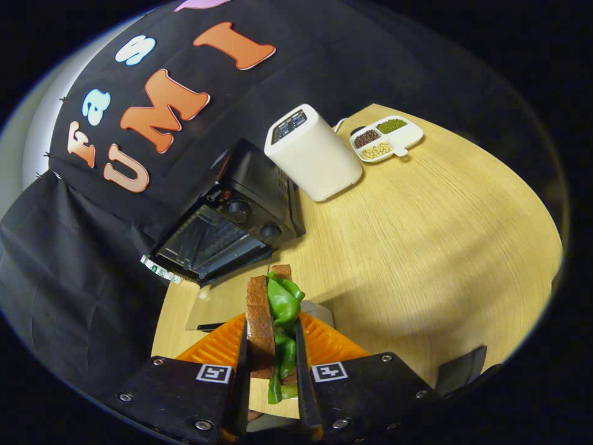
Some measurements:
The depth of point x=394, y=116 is 37 cm.
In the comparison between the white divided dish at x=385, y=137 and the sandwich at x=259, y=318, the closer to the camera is the sandwich.
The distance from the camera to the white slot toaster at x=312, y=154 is 31 cm.
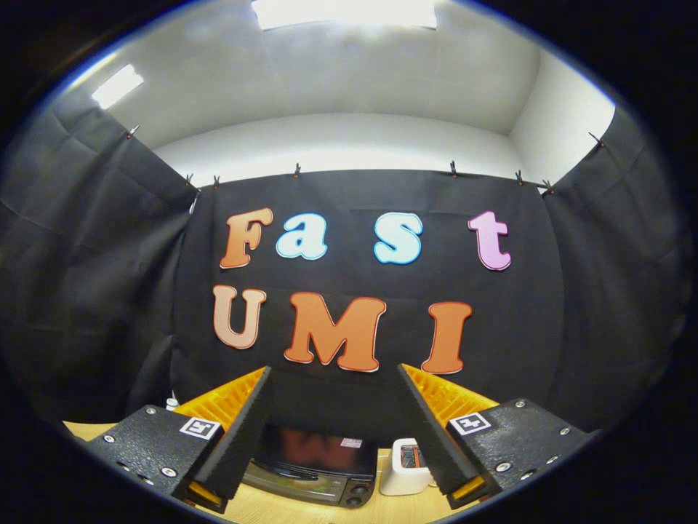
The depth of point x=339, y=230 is 94 cm.
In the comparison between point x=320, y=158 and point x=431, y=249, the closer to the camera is point x=431, y=249.
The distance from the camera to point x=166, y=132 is 200 cm.
